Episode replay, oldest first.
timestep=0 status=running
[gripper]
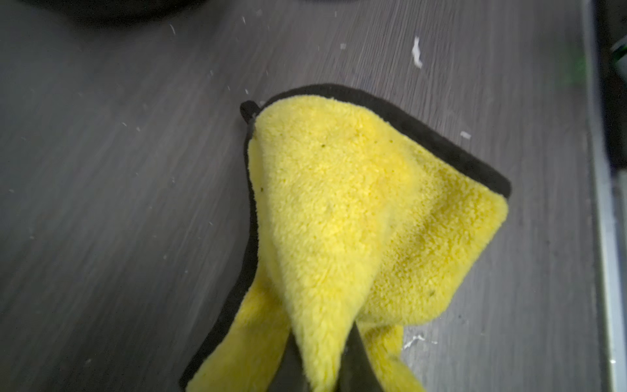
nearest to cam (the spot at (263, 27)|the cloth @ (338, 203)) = the cloth @ (338, 203)
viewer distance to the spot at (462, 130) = 186 mm
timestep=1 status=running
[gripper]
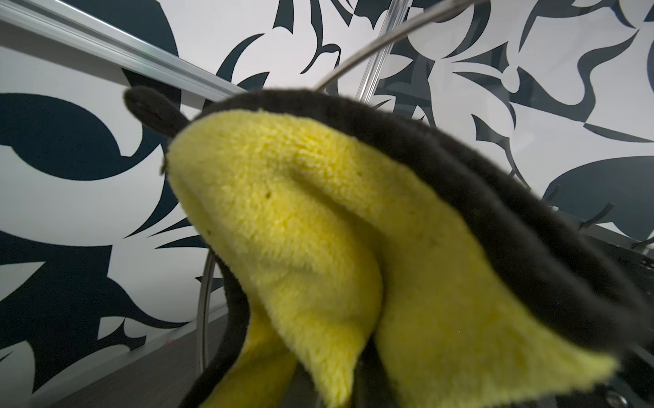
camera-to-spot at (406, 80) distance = 611 mm
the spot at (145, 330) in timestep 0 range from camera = 141 mm
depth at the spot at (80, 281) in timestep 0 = 151 mm
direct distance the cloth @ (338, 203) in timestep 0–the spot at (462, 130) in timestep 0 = 160 mm
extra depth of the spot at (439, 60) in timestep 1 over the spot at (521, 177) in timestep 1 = 87 mm
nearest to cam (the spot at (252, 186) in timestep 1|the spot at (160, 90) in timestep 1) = the spot at (252, 186) in timestep 1
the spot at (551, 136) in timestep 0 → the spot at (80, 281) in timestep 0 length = 376 mm
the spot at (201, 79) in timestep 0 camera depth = 204 mm
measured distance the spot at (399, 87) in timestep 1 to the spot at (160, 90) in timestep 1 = 539 mm
